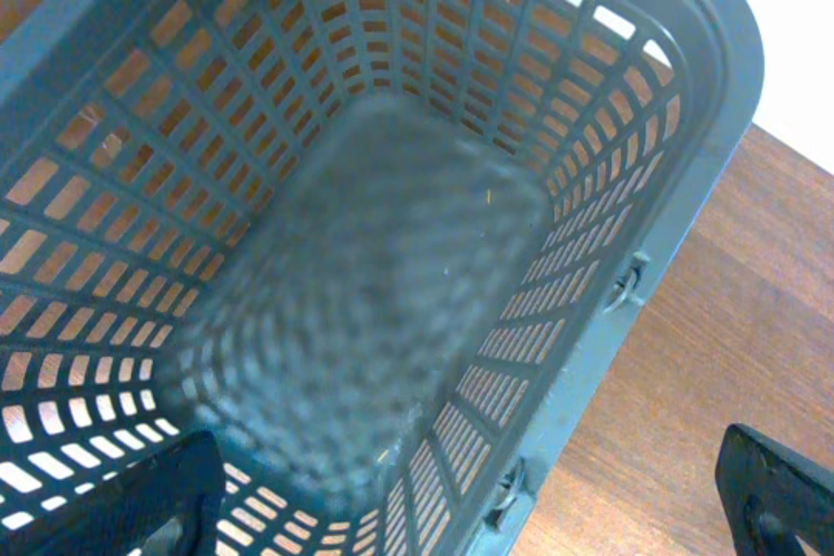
Gripper-to-grey basket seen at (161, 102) alignment offset, please. Give it in metres.
0.19 to the left, then 0.04 up
Forward distance along the gripper's pointing direction, fingertips to the grey basket, in metres? Just the number.
0.24
